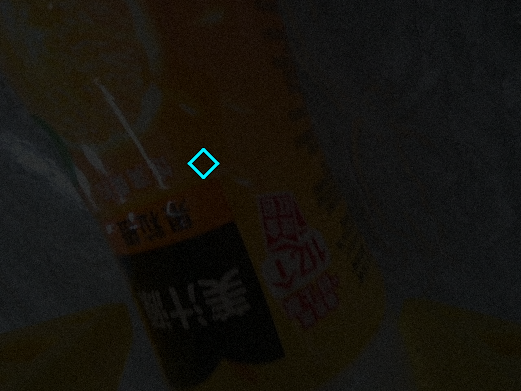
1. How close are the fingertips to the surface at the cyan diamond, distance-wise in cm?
approximately 6 cm
